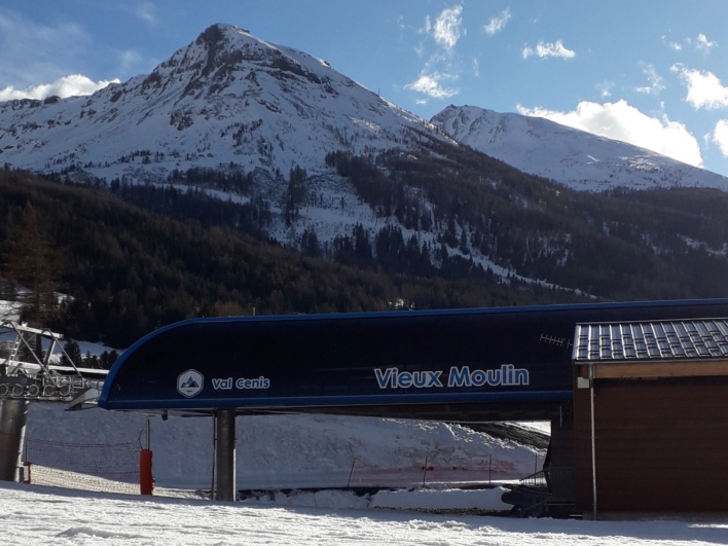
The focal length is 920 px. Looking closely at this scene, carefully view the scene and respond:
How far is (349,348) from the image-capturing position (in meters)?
22.0

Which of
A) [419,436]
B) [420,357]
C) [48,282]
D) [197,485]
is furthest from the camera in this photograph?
[48,282]

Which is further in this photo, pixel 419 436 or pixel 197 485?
pixel 419 436

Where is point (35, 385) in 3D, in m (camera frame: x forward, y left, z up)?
(22.89, 8.11, -2.77)

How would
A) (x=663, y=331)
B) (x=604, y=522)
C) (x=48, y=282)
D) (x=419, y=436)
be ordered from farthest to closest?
1. (x=48, y=282)
2. (x=419, y=436)
3. (x=663, y=331)
4. (x=604, y=522)

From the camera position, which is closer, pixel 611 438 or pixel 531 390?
pixel 611 438

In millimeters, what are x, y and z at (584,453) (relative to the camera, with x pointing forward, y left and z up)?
(16943, -4065, -3336)

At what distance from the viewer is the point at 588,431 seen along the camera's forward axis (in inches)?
668

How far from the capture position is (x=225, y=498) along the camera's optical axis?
22.3 m

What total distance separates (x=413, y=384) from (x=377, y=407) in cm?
192

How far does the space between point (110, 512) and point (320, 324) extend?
8975mm

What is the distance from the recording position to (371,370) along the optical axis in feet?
70.9

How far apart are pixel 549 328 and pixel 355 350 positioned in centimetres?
459

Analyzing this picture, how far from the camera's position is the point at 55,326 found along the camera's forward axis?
58.7m

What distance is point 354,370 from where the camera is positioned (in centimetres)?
2169

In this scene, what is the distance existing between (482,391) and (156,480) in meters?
15.0

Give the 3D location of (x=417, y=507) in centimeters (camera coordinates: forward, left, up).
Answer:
(2542, -149, -647)

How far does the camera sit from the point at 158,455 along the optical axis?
34.1 meters

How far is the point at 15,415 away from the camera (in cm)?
2310

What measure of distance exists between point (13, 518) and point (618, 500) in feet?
33.7

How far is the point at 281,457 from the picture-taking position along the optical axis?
115 feet

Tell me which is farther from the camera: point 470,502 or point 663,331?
point 470,502

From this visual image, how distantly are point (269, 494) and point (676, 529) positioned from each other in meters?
17.0
